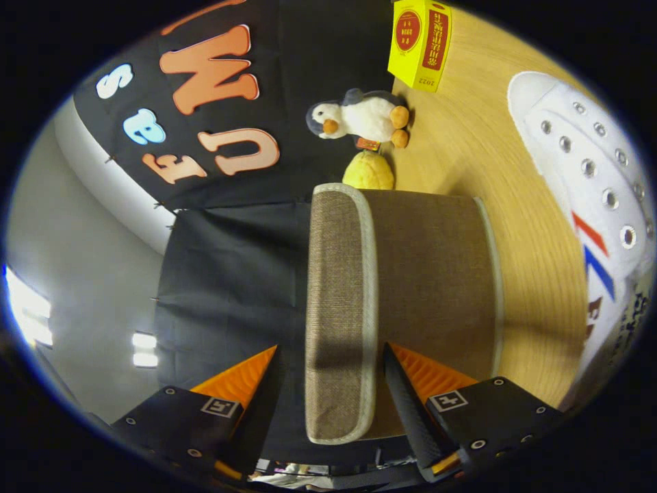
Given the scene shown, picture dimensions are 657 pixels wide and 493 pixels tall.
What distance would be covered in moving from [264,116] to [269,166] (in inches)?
11.90

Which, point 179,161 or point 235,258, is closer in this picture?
point 179,161

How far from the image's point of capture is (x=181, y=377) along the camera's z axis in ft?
2.787

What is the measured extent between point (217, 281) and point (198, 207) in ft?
2.046

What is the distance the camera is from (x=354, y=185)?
507mm

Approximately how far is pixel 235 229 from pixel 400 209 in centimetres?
116.3

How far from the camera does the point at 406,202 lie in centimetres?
18.3

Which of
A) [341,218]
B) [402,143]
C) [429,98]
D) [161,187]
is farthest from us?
[161,187]

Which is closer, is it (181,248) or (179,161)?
(179,161)

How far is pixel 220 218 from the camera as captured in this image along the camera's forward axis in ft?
4.042

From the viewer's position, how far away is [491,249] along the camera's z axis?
172mm

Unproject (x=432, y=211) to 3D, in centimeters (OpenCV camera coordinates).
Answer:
(9.1, -3.6, 18.2)

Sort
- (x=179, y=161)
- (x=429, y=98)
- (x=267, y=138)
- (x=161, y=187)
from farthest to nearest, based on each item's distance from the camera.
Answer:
(x=161, y=187) → (x=179, y=161) → (x=267, y=138) → (x=429, y=98)

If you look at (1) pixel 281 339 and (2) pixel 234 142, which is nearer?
(2) pixel 234 142

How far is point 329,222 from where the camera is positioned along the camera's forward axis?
0.502ft

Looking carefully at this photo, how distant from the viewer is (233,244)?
45.26 inches

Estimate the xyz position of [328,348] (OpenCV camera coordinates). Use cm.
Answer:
(0.0, 7.3, 12.6)

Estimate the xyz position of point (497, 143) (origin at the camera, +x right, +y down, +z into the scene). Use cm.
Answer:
(16.2, -11.7, 14.8)

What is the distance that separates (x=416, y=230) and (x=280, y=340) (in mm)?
937

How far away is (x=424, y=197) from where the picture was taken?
0.187m

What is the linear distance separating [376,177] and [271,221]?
2.625 ft

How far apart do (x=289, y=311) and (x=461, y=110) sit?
1.003m

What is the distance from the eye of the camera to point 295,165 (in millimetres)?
899
